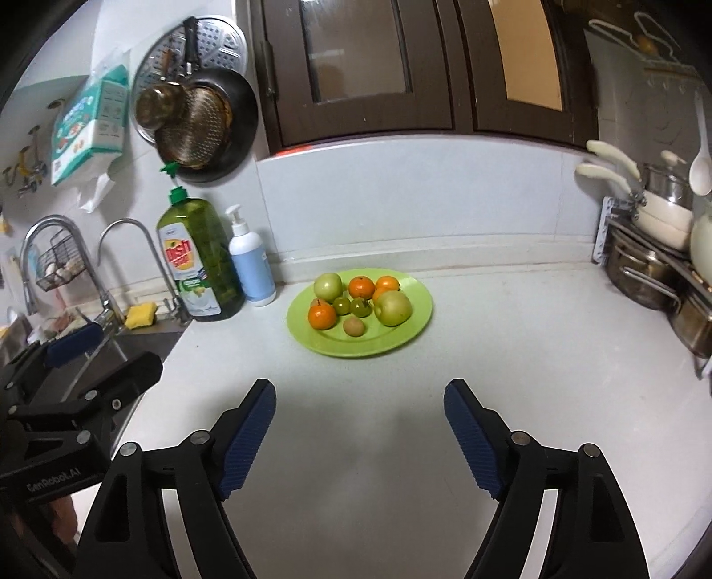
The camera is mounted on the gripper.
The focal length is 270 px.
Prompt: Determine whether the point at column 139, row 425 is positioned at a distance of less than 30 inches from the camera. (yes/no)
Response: yes

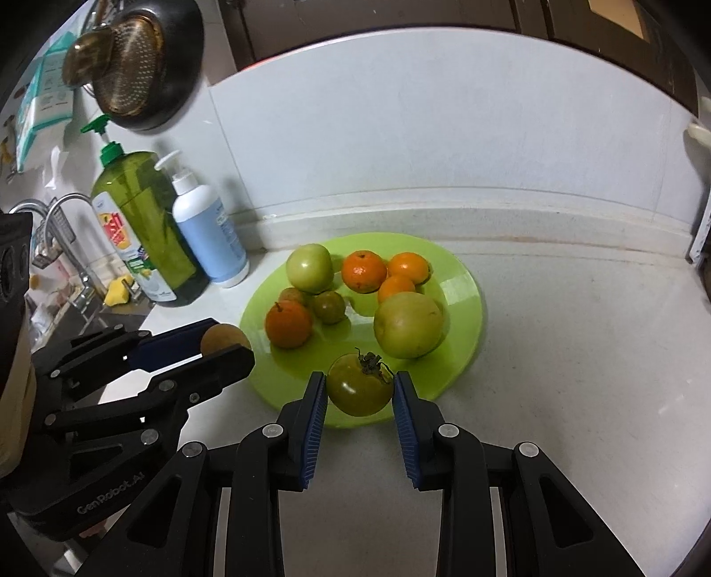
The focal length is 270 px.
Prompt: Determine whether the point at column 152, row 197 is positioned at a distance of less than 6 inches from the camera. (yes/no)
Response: no

